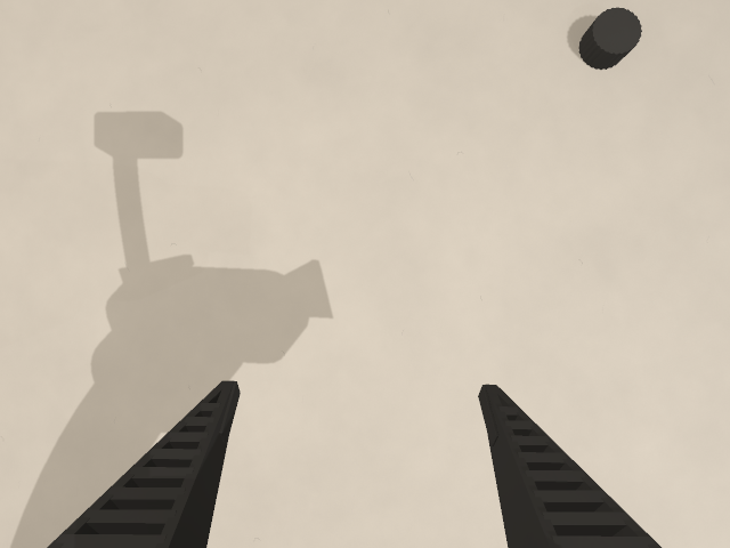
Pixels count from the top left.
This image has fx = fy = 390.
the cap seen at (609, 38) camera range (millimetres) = 275
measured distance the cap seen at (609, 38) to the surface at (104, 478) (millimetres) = 489
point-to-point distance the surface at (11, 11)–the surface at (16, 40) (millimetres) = 24
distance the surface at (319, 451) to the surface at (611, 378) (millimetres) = 219
